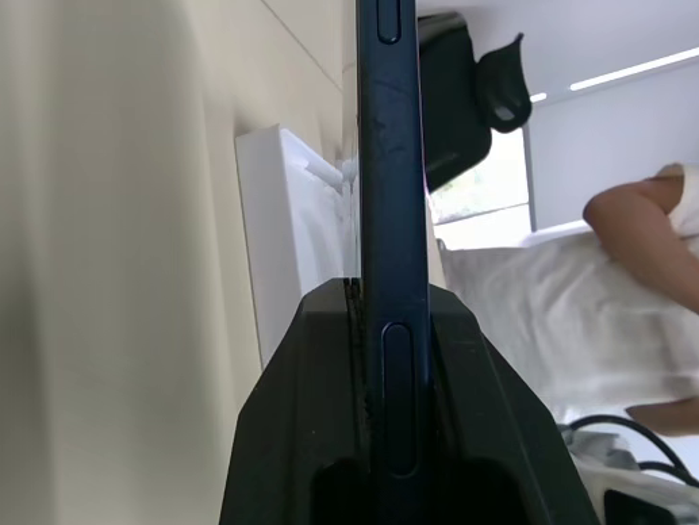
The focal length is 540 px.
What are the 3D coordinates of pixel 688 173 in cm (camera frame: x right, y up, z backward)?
(52.8, 13.9, -84.7)

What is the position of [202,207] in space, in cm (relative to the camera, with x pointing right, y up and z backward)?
(-5.3, 2.0, -19.1)

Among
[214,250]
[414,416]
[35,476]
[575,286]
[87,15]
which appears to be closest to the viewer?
[414,416]

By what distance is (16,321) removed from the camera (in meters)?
0.110

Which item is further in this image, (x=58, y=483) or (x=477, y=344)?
(x=58, y=483)

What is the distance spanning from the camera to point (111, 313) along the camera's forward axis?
0.452 feet

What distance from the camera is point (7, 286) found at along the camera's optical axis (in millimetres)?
110

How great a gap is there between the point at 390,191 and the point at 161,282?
0.365ft

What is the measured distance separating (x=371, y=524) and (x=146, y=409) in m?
0.098

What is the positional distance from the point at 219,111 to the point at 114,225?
0.093 metres

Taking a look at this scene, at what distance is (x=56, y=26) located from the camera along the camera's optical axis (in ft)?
0.460

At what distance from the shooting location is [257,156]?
0.229 meters

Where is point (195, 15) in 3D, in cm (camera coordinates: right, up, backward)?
(-6.5, 10.4, -21.8)

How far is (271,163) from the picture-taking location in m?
0.230

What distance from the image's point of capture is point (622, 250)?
33.72 inches

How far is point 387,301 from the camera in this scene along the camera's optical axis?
0.067 m

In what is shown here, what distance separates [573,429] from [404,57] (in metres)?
0.311

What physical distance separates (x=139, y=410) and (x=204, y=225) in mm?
73

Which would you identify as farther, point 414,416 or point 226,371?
point 226,371

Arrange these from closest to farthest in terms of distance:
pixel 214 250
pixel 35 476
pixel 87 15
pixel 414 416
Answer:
pixel 414 416
pixel 35 476
pixel 87 15
pixel 214 250

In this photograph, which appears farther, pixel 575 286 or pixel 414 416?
pixel 575 286

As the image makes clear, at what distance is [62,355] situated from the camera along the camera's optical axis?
0.393 feet

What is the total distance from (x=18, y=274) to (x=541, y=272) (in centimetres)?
86.7
